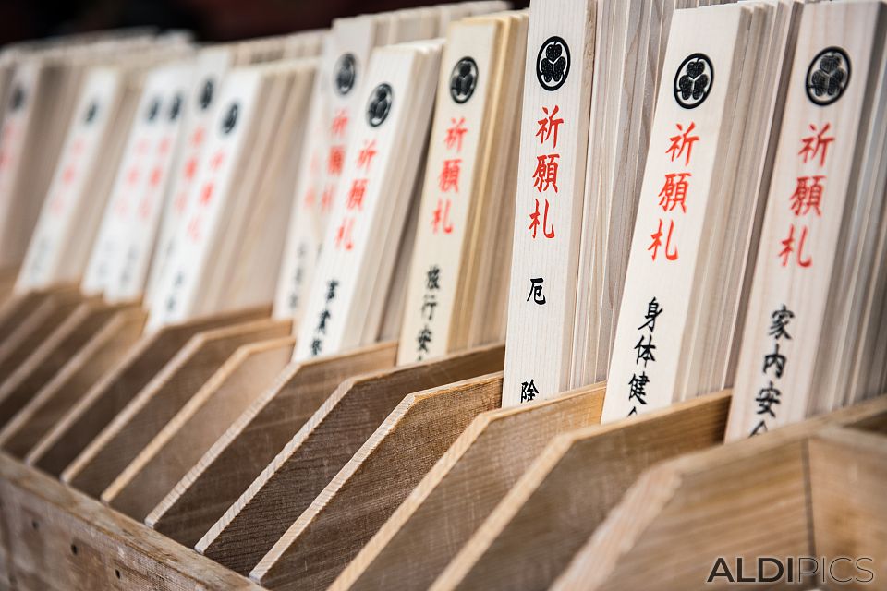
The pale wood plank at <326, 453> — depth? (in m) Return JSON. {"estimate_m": 0.742}
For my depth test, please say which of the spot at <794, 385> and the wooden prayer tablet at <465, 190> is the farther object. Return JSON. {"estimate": "wooden prayer tablet at <465, 190>"}
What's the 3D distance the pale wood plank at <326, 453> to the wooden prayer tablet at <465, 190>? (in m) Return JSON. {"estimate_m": 0.141}
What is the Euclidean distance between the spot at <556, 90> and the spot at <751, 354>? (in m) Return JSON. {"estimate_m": 0.146}
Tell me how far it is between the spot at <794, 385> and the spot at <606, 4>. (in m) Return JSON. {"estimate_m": 0.180}
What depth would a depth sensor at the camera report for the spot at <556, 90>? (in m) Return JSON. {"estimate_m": 0.710}
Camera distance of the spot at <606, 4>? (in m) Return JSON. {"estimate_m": 0.691}
